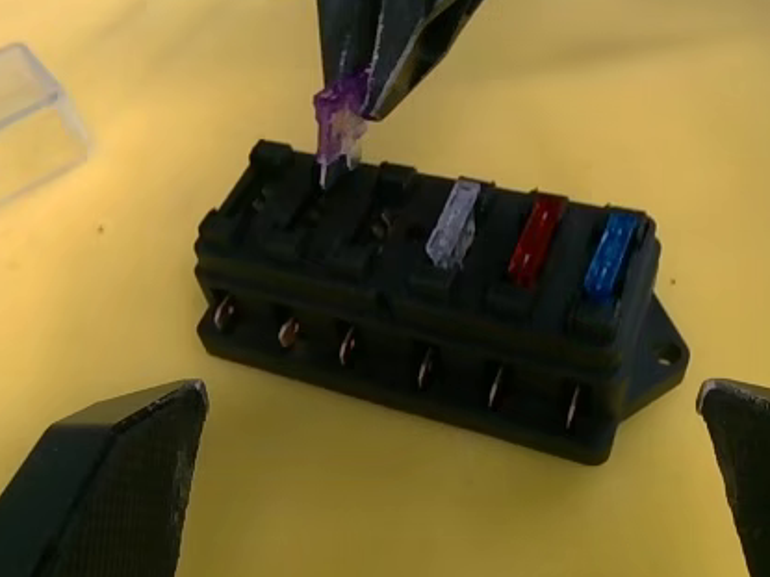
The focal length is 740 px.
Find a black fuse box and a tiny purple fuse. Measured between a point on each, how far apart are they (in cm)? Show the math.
Black fuse box: pixel (529, 338), depth ≈ 13.6 cm
Tiny purple fuse: pixel (340, 104), depth ≈ 13.1 cm
Difference across the image ≈ 5.4 cm
Depth difference = 13.6 - 13.1 = 0.5 cm
Straight-line distance = √(difference across the image² + depth difference²) = √(5.4² + 0.5²) = 5.4 cm
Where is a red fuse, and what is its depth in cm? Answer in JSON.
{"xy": [529, 253], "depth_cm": 14.1}
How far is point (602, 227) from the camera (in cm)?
14.2
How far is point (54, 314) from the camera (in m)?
0.18
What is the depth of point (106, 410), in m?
0.08
